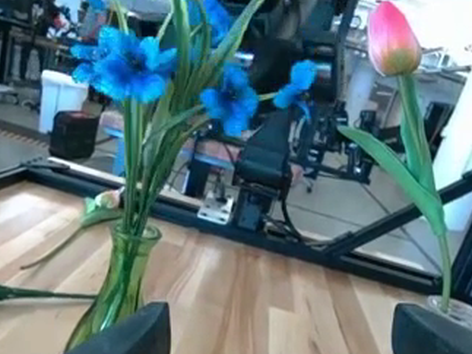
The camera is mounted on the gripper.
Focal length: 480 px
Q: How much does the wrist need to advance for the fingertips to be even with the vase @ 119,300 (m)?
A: 0.217 metres
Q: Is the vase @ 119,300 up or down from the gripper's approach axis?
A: down
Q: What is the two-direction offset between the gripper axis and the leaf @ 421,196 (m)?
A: right: 0.112 metres, then down: 0.024 metres
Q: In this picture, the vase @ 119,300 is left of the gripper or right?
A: left
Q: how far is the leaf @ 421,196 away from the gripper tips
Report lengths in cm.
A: 25.1 centimetres
